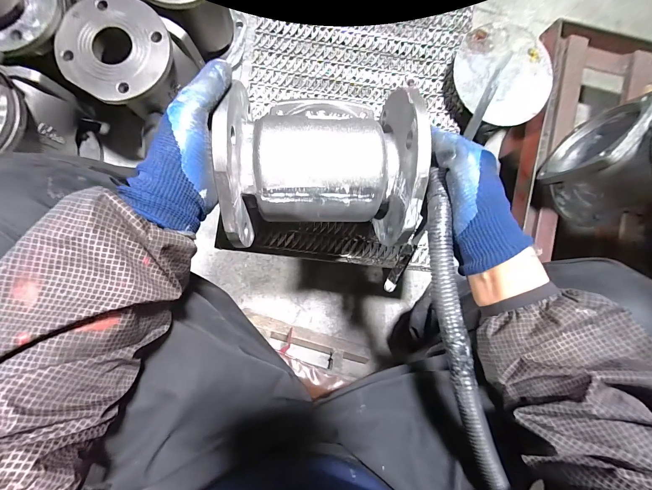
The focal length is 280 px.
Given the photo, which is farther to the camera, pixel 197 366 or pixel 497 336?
pixel 197 366

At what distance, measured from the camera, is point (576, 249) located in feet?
2.060

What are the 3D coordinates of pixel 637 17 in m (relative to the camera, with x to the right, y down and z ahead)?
(0.803, -0.587, 0.732)

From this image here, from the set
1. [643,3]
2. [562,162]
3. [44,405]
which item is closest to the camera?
[44,405]

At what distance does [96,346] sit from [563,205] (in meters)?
0.762

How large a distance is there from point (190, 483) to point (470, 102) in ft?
1.970

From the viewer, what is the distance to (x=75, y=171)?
0.243 metres

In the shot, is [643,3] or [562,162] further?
[643,3]

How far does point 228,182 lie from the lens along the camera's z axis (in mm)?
252

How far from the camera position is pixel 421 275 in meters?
0.701

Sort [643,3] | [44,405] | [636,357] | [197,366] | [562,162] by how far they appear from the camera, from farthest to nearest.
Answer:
[643,3] → [562,162] → [197,366] → [636,357] → [44,405]

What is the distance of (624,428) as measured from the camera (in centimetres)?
19.5

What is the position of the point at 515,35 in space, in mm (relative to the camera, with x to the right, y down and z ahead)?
(306, -339, 459)

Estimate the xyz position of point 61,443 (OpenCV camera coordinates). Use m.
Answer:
(-0.162, 0.121, 0.174)

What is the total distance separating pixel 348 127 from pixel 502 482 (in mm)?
358

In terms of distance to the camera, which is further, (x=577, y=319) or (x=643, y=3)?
(x=643, y=3)

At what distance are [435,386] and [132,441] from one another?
0.962ft

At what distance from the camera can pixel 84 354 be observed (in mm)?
191

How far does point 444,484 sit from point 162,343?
0.307 meters

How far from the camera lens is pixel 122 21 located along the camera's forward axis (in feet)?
1.526

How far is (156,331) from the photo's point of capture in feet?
0.792

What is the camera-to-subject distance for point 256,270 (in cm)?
66.0

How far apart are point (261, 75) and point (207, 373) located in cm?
45.8
